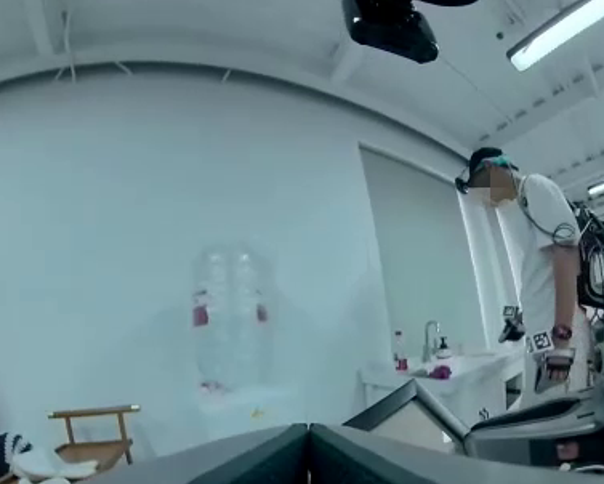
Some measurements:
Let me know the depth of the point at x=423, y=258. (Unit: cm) about 174 centimeters
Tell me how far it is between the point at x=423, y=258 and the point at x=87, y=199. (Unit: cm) about 214 centimeters
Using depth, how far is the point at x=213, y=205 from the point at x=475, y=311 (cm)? about 223 centimeters
